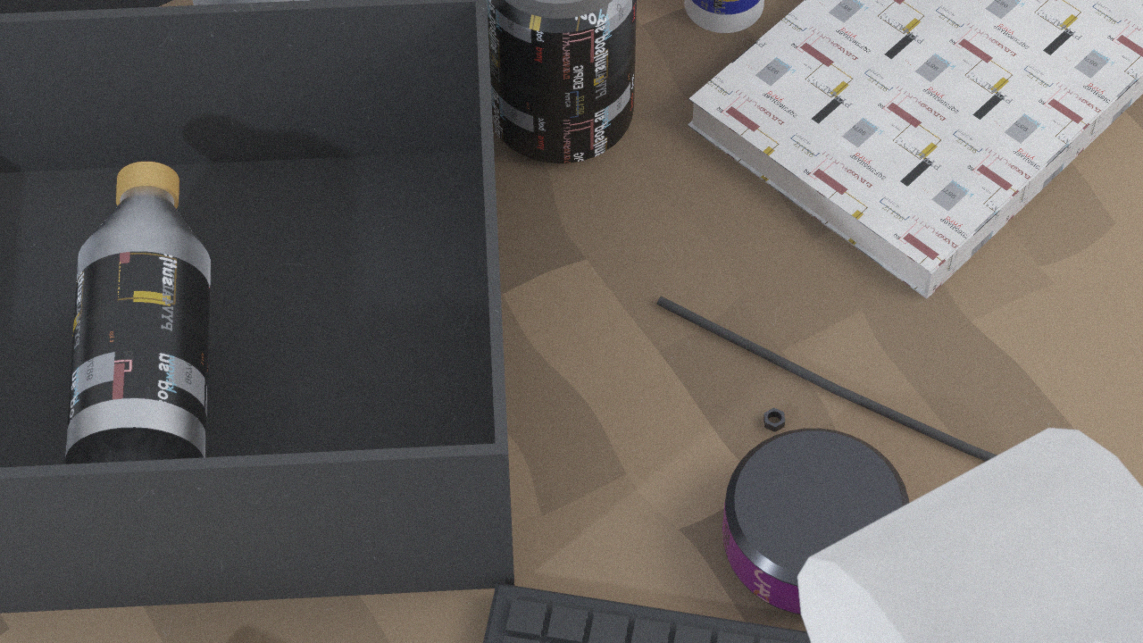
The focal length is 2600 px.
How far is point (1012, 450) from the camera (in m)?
0.66
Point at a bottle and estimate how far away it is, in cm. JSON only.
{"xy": [140, 329], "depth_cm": 118.4}
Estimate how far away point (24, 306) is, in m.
1.30
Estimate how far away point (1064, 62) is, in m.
1.36
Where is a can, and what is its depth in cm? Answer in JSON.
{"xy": [802, 505], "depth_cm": 119.3}
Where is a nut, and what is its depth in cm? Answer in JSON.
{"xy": [777, 414], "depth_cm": 125.9}
